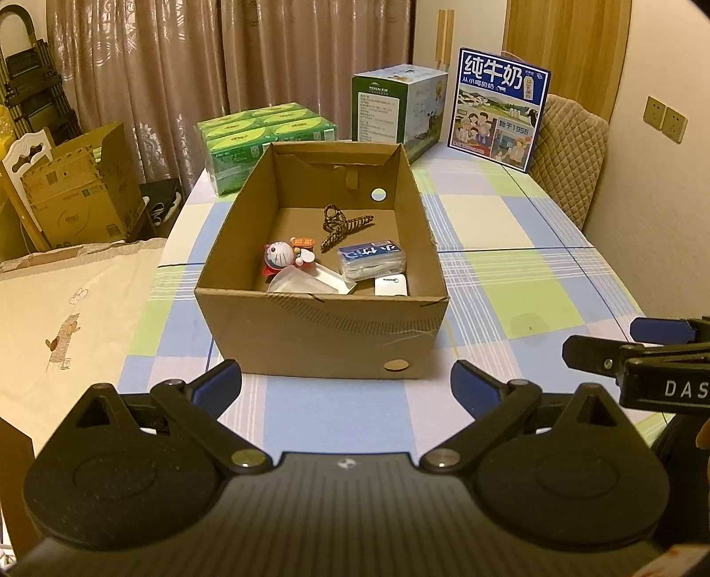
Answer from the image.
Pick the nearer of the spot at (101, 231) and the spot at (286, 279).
spot at (286, 279)
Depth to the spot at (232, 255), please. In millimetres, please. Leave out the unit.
352
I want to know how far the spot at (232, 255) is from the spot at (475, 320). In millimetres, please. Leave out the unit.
309
